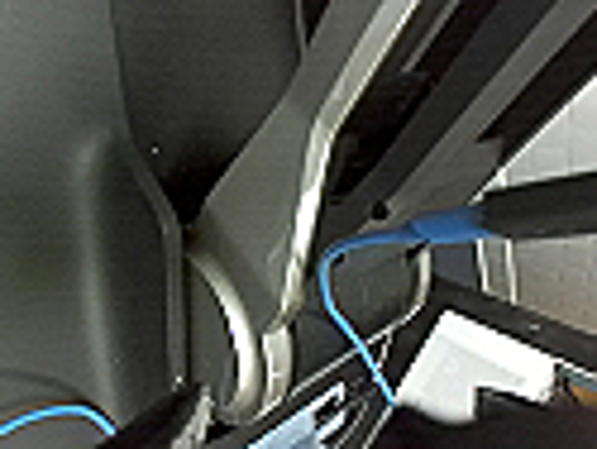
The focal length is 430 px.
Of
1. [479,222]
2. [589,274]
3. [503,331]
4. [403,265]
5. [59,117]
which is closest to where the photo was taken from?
[479,222]

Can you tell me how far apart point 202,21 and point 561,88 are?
222 mm

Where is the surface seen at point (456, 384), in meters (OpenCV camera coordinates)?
(0.307, 0.315, 0.865)

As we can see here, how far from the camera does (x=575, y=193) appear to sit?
0.093m

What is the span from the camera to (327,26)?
17.5 cm

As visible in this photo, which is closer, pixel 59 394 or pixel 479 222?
pixel 479 222

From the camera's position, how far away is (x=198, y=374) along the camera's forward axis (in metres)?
0.252

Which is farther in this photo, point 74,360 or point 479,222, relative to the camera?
point 74,360

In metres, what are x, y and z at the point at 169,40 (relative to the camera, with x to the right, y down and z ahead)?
(-0.086, -0.122, 0.281)

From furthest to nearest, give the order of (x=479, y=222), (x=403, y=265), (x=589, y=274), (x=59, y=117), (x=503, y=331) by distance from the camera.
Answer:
(x=589, y=274), (x=503, y=331), (x=403, y=265), (x=59, y=117), (x=479, y=222)

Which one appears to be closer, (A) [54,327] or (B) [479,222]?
(B) [479,222]

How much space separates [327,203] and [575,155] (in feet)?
3.929

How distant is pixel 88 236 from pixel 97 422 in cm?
11.5

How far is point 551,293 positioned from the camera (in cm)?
171.0

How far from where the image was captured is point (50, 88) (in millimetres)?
203

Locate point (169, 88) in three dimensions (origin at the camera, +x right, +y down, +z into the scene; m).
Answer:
(-0.087, -0.091, 0.283)

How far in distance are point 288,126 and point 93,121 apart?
0.108 meters

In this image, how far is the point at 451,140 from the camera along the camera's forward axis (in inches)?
6.52

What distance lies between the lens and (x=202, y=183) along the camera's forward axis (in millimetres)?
309

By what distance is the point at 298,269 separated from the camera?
0.203 metres

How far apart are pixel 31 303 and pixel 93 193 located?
0.066 metres

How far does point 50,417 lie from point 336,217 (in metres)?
0.195

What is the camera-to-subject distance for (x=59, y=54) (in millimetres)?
205
